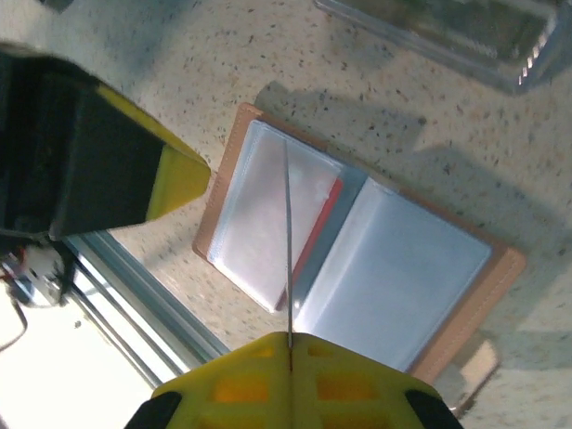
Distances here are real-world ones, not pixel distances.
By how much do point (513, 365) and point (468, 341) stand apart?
0.065 ft

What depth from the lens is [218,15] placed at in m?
0.208

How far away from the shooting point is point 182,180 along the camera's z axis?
0.165 metres

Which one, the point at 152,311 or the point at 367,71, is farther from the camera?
the point at 152,311

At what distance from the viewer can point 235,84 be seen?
21.1 centimetres

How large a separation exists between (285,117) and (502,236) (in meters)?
0.119

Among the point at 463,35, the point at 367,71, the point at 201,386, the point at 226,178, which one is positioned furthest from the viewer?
the point at 226,178

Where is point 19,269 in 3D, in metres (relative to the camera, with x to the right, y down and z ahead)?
(-0.304, 0.063, 0.411)

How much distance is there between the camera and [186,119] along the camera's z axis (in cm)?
23.6

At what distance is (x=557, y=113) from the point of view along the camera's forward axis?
13.5 centimetres

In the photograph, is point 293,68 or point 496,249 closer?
point 496,249

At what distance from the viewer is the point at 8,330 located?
0.468 metres

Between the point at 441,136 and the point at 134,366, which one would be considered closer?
the point at 441,136

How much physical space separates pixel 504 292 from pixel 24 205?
0.199m

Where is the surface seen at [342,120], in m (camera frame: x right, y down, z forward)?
(0.028, -0.047, 0.181)

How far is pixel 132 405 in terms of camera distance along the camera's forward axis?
33.8 cm

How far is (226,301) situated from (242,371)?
181mm

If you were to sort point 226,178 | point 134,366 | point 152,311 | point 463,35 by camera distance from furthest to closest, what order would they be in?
point 134,366 > point 152,311 > point 226,178 > point 463,35

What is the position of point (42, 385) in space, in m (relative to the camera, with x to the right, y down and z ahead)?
(-0.302, 0.213, 0.445)

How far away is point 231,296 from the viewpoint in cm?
24.2

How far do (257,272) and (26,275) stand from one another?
33.1 cm

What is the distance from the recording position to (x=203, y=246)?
0.773ft

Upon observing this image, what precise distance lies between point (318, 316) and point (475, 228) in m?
0.089
